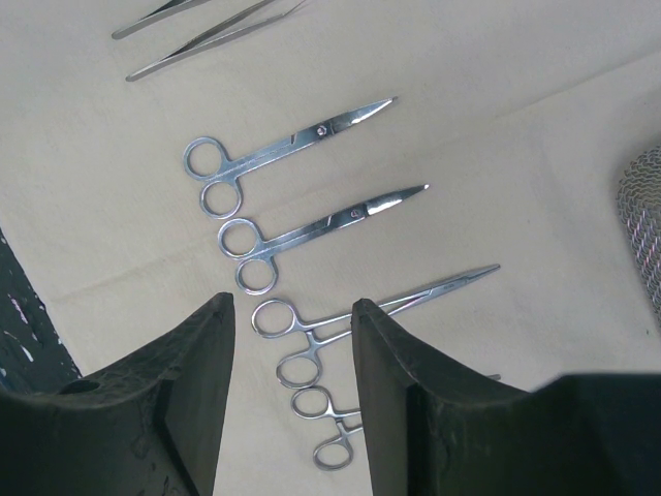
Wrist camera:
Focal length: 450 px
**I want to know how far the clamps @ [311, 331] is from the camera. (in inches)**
Around 11.8 inches.

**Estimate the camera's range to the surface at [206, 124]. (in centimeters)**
Around 27.5 centimeters.

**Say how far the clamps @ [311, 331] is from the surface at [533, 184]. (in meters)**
Around 0.165 meters.

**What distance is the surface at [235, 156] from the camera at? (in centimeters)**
Around 27.8 centimeters.

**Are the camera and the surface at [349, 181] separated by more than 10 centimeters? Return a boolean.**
True

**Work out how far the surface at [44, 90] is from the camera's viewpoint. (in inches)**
Around 10.8 inches.

